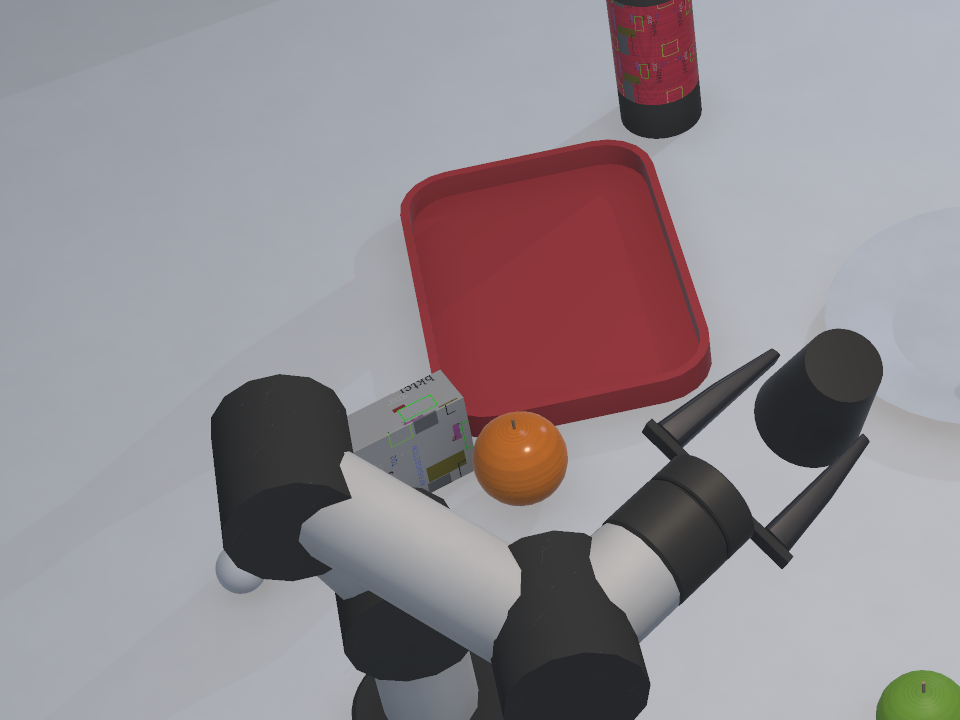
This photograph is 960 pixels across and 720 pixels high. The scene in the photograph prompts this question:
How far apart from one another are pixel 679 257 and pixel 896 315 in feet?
0.626

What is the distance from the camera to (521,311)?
1954 millimetres

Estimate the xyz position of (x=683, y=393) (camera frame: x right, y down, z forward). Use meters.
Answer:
(0.167, 0.027, 1.856)

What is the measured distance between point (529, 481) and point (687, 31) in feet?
1.634

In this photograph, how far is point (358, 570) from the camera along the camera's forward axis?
1.406 m

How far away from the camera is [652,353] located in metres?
1.895

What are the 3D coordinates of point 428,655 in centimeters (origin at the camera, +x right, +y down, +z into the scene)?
(-3.5, 19.8, 152.0)

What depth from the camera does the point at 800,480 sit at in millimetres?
1777

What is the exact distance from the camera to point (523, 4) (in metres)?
2.275

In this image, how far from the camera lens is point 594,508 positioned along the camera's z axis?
1.787m

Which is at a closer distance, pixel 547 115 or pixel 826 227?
pixel 826 227

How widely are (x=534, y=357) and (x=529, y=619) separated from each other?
1.909 feet

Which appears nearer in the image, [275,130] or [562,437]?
[562,437]

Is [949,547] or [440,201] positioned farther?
[440,201]

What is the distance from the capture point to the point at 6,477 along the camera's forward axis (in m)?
1.904

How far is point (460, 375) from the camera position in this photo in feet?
6.263

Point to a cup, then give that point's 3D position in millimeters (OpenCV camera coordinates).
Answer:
(819, 398), at (216, 24, 1442)

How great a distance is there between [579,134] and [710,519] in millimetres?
782
